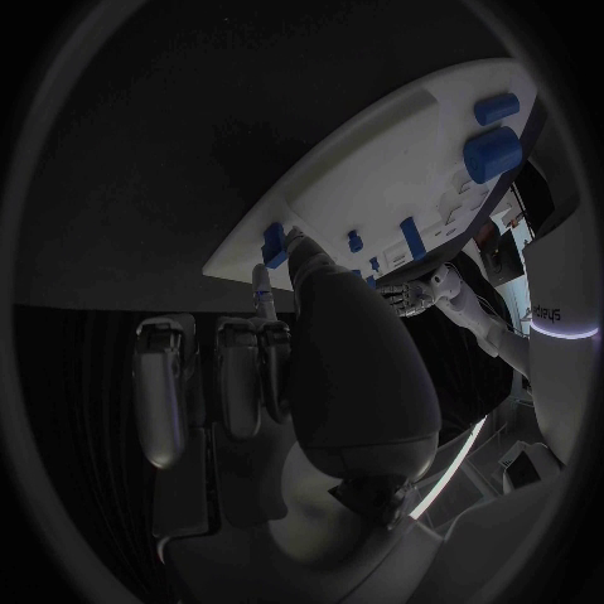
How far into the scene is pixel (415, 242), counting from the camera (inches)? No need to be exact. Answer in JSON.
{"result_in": 6}
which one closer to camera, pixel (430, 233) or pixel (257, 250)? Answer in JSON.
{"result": "pixel (257, 250)"}
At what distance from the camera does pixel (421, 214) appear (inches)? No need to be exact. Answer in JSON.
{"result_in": 6}
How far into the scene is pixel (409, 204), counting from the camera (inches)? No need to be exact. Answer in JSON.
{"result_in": 5}
